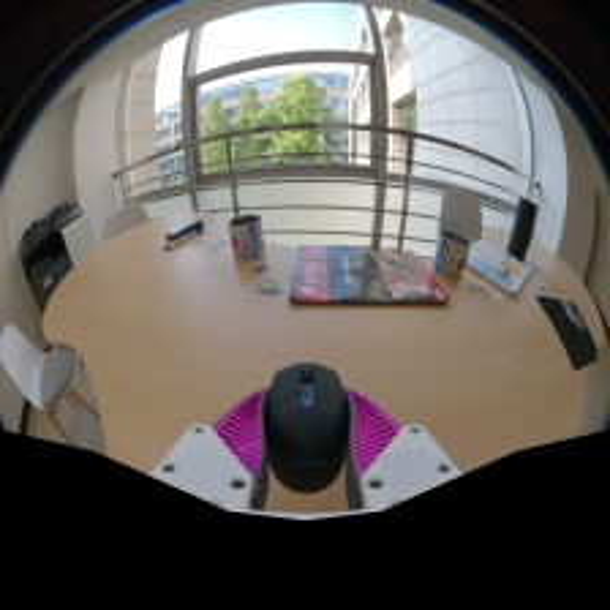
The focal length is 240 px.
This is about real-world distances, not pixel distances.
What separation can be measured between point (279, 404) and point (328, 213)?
177.0 cm

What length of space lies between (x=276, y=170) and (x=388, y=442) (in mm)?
1841

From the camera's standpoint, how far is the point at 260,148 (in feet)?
4.754

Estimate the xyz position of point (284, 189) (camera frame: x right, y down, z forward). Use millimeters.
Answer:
(-155, -856, 1629)

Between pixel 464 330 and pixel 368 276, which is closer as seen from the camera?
pixel 464 330

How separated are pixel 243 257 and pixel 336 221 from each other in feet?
4.613

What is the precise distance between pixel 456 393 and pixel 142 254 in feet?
2.695

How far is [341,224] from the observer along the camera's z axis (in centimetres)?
176.0

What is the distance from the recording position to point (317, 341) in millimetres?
316

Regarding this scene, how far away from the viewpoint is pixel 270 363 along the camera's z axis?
0.289 meters

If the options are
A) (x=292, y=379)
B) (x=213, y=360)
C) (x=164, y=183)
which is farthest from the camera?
(x=164, y=183)

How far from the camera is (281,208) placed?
1703 mm

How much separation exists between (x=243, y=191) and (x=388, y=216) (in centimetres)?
112.9

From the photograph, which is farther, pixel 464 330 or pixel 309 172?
pixel 309 172

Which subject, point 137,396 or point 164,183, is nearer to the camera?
point 137,396

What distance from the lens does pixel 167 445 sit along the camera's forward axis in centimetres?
19.3

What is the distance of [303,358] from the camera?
29.6 cm

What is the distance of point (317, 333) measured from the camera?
0.327 m

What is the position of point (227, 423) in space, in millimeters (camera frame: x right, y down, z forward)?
(-38, 58, 102)

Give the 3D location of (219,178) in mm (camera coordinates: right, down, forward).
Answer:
(-701, -1024, 1655)

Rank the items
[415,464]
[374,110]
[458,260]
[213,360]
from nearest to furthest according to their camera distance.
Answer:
[415,464] → [213,360] → [458,260] → [374,110]

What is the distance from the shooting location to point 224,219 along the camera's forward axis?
77.0cm

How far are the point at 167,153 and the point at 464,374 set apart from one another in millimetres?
2346
